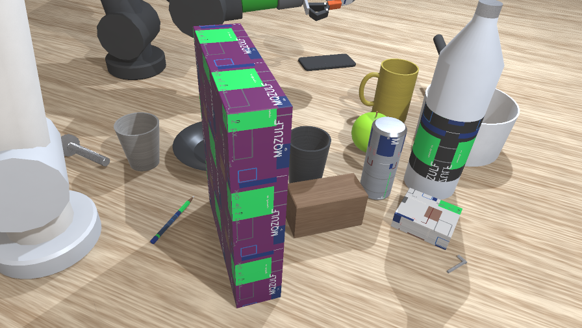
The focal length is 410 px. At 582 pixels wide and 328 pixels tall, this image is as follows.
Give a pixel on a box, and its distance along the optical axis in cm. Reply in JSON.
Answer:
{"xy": [244, 158], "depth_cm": 37.8}

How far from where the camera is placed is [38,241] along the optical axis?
537 millimetres

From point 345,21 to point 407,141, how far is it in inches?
26.42

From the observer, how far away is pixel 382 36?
1.27 m

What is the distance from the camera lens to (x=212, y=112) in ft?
1.43

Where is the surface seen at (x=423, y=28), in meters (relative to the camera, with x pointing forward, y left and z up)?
(1.343, -0.430, 0.439)

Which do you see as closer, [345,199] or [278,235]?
[278,235]

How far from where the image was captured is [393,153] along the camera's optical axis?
62.7 cm

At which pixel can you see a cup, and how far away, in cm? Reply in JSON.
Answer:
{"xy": [308, 159], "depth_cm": 60.8}

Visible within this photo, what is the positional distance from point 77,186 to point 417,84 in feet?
2.58

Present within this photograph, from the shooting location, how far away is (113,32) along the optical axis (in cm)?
90.9

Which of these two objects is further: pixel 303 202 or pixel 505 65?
pixel 505 65

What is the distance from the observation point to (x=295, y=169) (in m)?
0.63

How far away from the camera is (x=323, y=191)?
1.984 ft

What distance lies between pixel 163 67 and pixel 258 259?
68.9 centimetres

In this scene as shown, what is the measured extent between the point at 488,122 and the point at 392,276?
46.1 centimetres

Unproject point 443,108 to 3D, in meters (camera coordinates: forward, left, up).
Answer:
(0.603, -0.222, 0.081)

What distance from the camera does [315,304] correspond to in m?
0.53

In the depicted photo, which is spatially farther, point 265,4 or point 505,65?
point 505,65

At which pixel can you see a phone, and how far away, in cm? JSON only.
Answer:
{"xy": [327, 62], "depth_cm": 108.3}
